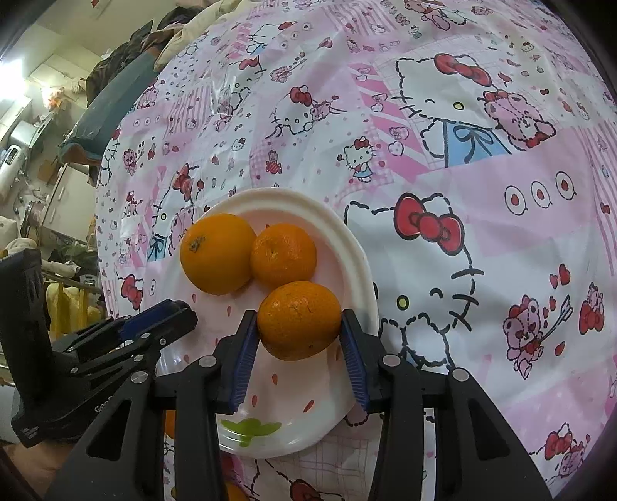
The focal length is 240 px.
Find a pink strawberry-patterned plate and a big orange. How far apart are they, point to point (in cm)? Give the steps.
Pink strawberry-patterned plate: at (294, 402), depth ~ 13.4 cm
Big orange: at (215, 247), depth ~ 15.0 cm
Difference across the image ~ 11.3 cm
Depth difference = 15.0 - 13.4 = 1.6 cm
Straight-line distance = sqrt(difference across the image**2 + depth difference**2) = sqrt(11.3**2 + 1.6**2) = 11.4 cm
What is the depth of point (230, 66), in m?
0.274
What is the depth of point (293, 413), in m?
0.127
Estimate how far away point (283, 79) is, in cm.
21.9
